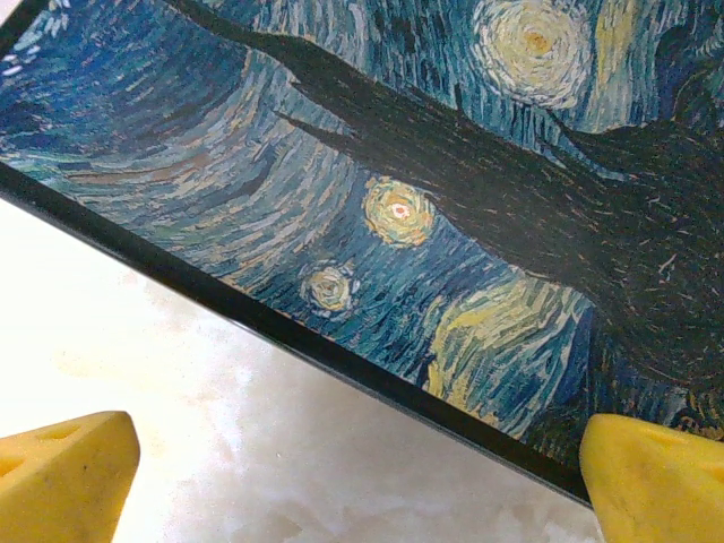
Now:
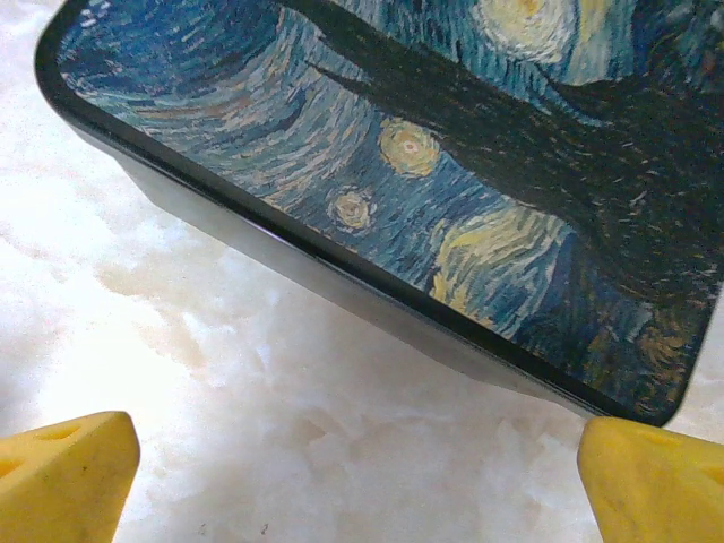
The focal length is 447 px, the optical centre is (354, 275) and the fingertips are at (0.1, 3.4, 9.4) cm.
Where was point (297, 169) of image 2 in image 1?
[263, 241]
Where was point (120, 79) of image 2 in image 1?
[49, 138]
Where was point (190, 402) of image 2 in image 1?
[150, 498]
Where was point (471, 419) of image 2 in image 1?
[467, 509]
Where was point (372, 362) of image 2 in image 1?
[355, 448]
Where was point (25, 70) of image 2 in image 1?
out of view
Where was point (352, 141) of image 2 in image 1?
[331, 206]
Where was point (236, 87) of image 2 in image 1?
[192, 144]
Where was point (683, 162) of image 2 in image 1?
[719, 219]
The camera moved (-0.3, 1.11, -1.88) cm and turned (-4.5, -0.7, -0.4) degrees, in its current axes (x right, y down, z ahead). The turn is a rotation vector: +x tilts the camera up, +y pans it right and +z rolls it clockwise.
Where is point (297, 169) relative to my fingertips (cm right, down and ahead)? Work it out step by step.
Match in image 1: (263, 241)
Lens distortion: small
With the camera's turn undone = (263, 241) rotated by (4.5, 0.7, 0.4) degrees = (268, 205)
Shift in y = 205 - 169 = 36 px
Pixels from centre = 205 - 275 = -70 px
Depth = (focal length * move down - pixels from centre * move ahead) / shift = (447 * 1.11 - (-70) * (-1.88)) / 36 = (496.17 - 131.6) / 36 = 364.57 / 36 = 10.1 cm
Right of the camera = (x - centre x) * depth / focal length = (297 - 354) * 10.1 / 447 = -1.3 cm
Down from the camera = (y - centre y) * depth / focal length = (169 - 275) * 10.1 / 447 = -2.4 cm
From the fingertips = (right, down, depth) - fingertips = (-1.3, -2.4, 10.1) - (0.1, 3.4, 9.4) = (-1.4, -5.8, 0.7) cm
Between the fingers? no
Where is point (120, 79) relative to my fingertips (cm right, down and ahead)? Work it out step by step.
Match in image 1: (49, 138)
Lens distortion: small
With the camera's turn undone = (49, 138) rotated by (4.5, 0.7, 0.4) degrees = (50, 98)
Shift in x = 50 - 120 = -70 px
Pixels from centre = 50 - 354 = -304 px
Depth = (focal length * move right - pixels from centre * move ahead) / shift = (447 * (-0.3) - (-304) * (-1.88)) / (-70) = (-134.1 - 571.52) / (-70) = -705.62 / (-70) = 10.1 cm
Right of the camera = (x - centre x) * depth / focal length = (120 - 354) * 10.1 / 447 = -5.3 cm
Down from the camera = (y - centre y) * depth / focal length = (79 - 275) * 10.1 / 447 = -4.4 cm
From the fingertips = (right, down, depth) - fingertips = (-5.3, -4.4, 10.1) - (0.1, 3.4, 9.4) = (-5.4, -7.8, 0.7) cm
Between the fingers? no
